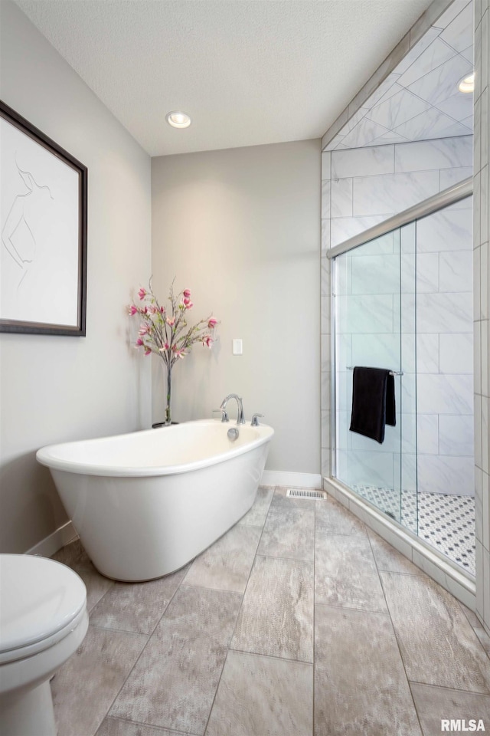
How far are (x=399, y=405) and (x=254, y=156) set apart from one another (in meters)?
2.15

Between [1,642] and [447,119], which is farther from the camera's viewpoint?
[447,119]

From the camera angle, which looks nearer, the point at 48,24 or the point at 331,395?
the point at 48,24

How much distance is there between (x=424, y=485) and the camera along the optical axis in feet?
8.04

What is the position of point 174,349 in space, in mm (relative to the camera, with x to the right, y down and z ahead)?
(-537, -144, 2627)

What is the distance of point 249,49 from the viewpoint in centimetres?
179

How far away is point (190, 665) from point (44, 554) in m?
1.02

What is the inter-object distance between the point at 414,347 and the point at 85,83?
8.07 ft

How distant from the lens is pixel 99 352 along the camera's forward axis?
219 cm

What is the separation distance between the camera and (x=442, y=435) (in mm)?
2451

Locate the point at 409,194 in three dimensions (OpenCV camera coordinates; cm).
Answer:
(123, -130, 257)

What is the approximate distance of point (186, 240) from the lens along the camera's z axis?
9.15 feet

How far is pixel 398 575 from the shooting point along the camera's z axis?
160cm

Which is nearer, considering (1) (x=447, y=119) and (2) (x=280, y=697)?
(2) (x=280, y=697)

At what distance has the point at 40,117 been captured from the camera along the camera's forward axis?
1684 mm

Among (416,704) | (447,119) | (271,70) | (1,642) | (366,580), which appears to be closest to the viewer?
(1,642)

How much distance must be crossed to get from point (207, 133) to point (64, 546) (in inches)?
112

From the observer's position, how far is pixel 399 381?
200cm

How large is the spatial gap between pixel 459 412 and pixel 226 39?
2655mm

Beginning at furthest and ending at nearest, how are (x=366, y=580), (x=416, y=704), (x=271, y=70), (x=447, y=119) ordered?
(x=447, y=119) > (x=271, y=70) > (x=366, y=580) > (x=416, y=704)

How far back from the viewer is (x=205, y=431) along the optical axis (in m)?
2.53

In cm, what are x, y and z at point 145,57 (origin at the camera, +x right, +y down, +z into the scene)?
(-53, -166, 184)

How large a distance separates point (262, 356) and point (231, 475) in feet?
3.72
